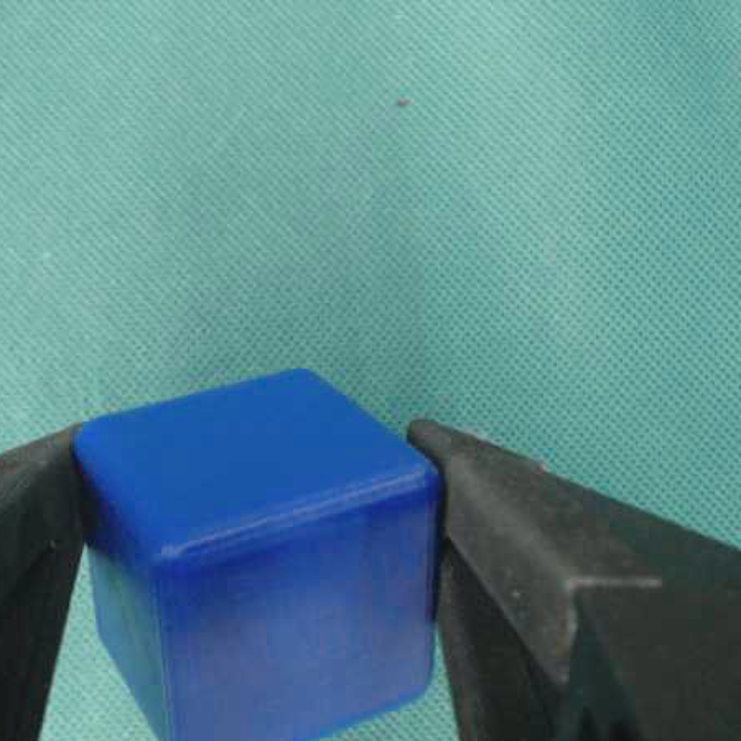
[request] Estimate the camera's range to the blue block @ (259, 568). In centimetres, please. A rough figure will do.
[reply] Approximately 12 centimetres.
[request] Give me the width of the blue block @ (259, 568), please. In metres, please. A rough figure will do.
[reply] Approximately 0.05 metres.
